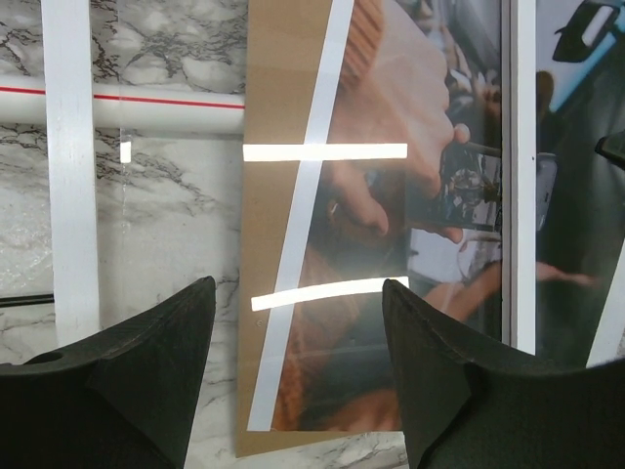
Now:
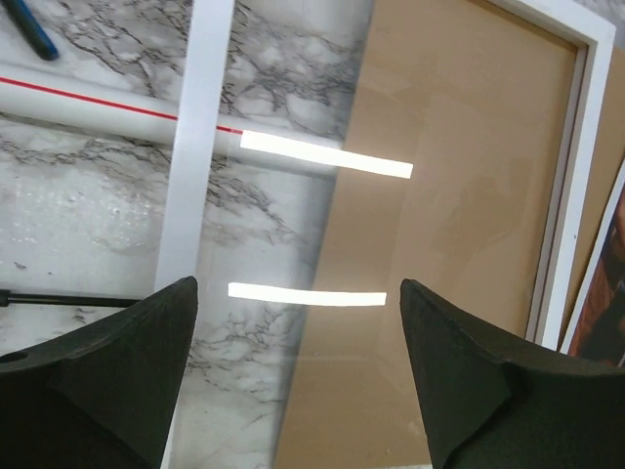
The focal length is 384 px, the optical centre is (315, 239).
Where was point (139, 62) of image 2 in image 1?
[6, 45]
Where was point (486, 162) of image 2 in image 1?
[412, 93]
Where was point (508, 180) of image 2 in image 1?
[440, 109]
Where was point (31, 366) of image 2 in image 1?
on the gripper
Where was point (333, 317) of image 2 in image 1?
[270, 280]
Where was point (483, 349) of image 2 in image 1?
on the gripper
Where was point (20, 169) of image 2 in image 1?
out of view
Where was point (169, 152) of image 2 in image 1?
hidden
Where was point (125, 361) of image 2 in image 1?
on the gripper
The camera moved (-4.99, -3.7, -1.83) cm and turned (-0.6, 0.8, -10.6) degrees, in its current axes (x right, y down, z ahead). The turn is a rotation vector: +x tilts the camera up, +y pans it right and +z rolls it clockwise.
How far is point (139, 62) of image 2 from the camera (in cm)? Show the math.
Same point in image 1: (6, 45)
Lens distortion: small
Corrected for the turn = (6, 45) rotated by (0.6, -0.8, 10.6) degrees = (37, -17)
Shift in x = 37 − 139 = -102 px
Pixels from centre = 37 − 315 = -278 px
Depth = (focal length × move right − pixels from centre × move ahead) / shift = (384 × (-4.99) − (-278) × (-1.83)) / (-102) = (-1916.16 − 508.74) / (-102) = -2424.9 / (-102) = 23.8 cm
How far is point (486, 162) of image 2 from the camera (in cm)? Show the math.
Same point in image 1: (412, 93)
Lens distortion: small
Corrected for the turn = (412, 93) rotated by (0.6, -0.8, 10.6) degrees = (432, 109)
Shift in x = 432 − 486 = -54 px
Pixels from centre = 432 − 315 = 117 px
Depth = (focal length × move right − pixels from centre × move ahead) / shift = (384 × (-4.99) − 117 × (-1.83)) / (-54) = (-1916.16 − (-214.11)) / (-54) = -1702.05 / (-54) = 31.5 cm
